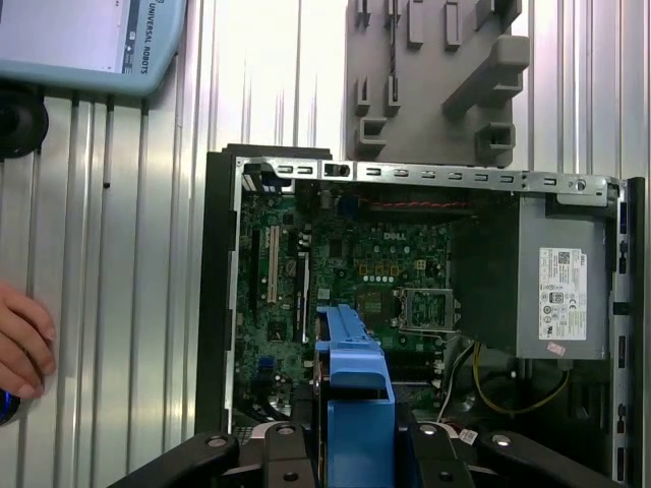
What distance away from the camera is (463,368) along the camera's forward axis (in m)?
0.483

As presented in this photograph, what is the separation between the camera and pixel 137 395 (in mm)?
464

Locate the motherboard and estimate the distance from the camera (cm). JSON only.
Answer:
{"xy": [335, 273], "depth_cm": 46.9}

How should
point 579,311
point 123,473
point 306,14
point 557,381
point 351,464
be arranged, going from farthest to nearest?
point 306,14 > point 123,473 > point 557,381 > point 579,311 > point 351,464

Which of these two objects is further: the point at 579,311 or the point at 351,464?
the point at 579,311

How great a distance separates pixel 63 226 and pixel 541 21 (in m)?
0.648

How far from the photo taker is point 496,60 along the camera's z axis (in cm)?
36.1

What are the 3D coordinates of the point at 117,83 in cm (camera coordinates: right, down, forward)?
(-22.8, -18.4, 44.1)

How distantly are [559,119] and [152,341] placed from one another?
57.6cm

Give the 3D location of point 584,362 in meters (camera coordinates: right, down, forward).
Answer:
(0.238, 0.103, 0.364)

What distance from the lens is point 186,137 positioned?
18.87 inches

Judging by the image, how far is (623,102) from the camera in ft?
1.708

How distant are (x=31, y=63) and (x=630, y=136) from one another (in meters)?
0.729

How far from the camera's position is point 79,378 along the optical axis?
0.462 m

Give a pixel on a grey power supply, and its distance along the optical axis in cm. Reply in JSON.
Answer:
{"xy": [554, 296], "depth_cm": 34.0}

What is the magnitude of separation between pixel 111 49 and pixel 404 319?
0.451 m

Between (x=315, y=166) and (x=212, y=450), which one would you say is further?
(x=315, y=166)

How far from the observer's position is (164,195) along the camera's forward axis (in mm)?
476

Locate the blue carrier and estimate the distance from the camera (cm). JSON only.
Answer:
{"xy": [356, 382], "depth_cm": 12.8}

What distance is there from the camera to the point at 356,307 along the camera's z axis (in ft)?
1.536
